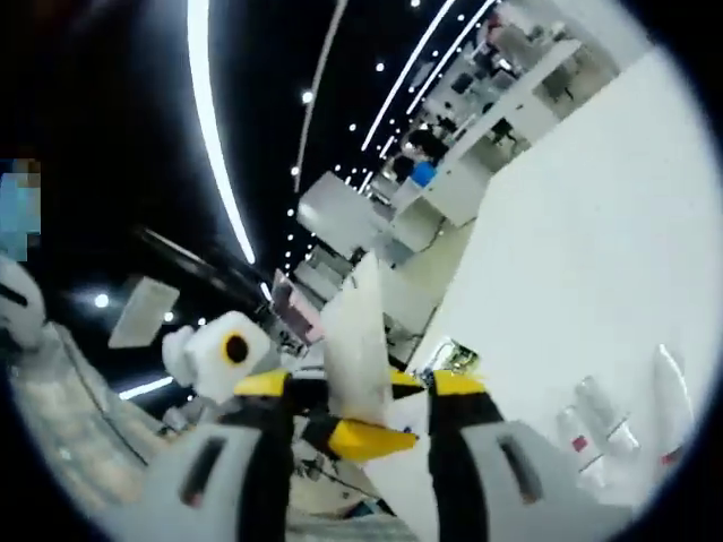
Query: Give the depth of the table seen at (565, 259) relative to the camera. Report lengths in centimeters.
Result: 30.3 cm
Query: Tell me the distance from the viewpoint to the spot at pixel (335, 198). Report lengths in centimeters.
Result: 485.7 cm
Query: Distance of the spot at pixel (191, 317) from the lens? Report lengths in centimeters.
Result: 354.5 cm
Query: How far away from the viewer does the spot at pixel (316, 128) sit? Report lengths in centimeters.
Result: 348.5 cm
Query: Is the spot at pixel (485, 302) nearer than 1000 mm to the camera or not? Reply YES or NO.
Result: YES
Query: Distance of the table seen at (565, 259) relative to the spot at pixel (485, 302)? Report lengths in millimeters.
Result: 207 mm
